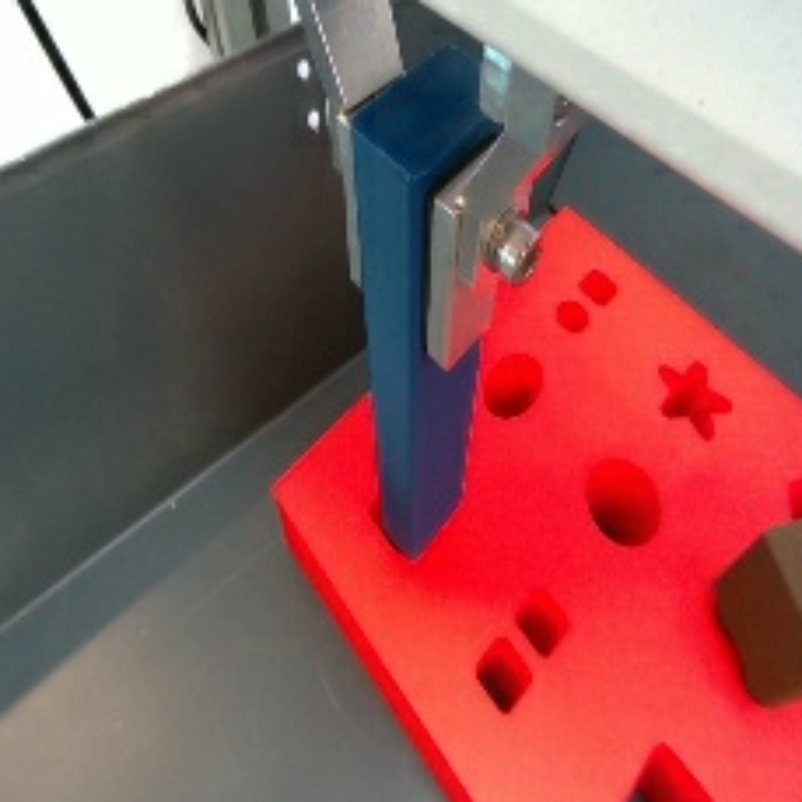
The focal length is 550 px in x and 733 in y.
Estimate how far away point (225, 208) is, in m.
0.272
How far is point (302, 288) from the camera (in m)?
0.316
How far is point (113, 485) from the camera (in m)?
0.289
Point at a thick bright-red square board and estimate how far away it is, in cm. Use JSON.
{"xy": [558, 653], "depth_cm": 22.8}
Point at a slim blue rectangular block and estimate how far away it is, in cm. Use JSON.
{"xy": [425, 127], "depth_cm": 11.7}
